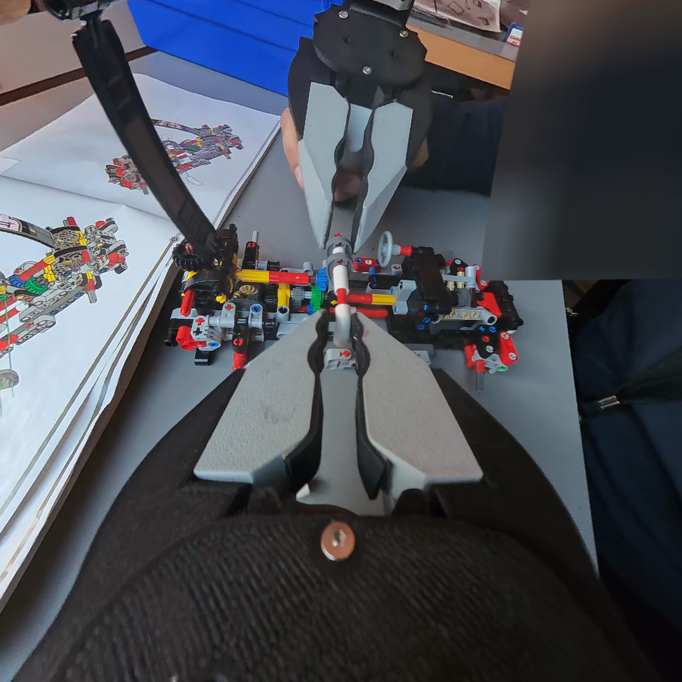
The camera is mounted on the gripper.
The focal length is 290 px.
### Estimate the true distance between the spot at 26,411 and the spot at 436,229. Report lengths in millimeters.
About 332 millimeters

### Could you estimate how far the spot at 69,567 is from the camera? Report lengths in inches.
About 4.9 inches

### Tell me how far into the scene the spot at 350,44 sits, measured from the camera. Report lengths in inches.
About 7.0 inches

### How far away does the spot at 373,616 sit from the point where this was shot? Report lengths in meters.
About 0.042 meters

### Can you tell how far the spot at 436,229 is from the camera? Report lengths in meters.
About 0.297 meters

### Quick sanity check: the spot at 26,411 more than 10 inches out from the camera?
No

